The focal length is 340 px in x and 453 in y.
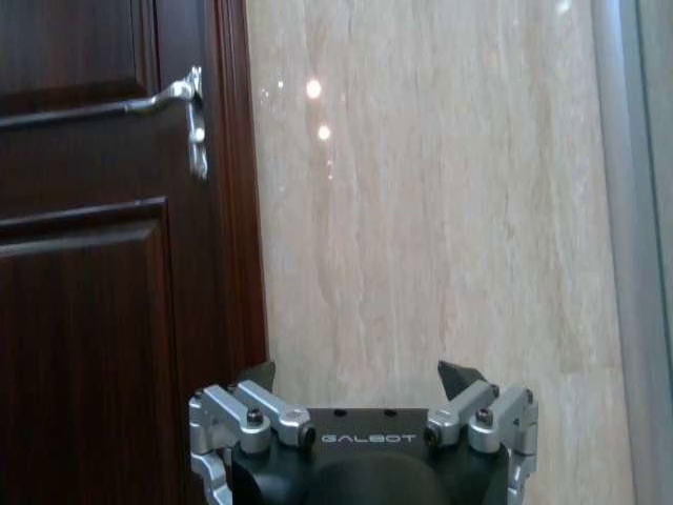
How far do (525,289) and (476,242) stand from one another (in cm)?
8.5

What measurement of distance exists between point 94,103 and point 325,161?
0.449 meters

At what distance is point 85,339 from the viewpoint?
0.603m

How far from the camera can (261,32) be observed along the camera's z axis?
503 mm

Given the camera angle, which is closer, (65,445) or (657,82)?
(657,82)

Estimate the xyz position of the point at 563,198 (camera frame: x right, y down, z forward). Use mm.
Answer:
(318, -66, 487)

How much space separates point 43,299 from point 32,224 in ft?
0.335

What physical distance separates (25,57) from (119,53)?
0.557 ft

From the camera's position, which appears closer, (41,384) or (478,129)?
(478,129)

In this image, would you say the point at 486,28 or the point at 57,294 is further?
the point at 57,294

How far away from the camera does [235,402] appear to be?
0.148 m

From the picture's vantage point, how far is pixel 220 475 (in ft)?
0.479

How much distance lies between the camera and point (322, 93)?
50.0cm

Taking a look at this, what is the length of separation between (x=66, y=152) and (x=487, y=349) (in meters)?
0.754

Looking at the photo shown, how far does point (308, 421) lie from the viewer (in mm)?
133

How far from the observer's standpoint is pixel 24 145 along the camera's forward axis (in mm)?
609

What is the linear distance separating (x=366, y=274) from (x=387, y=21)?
28.0 centimetres

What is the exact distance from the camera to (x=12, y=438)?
0.604 meters

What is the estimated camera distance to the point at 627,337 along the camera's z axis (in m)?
0.469

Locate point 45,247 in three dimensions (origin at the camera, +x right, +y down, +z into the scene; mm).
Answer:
(-531, -16, 606)

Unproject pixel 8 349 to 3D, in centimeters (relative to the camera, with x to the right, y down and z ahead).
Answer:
(-59.5, 12.1, 60.6)
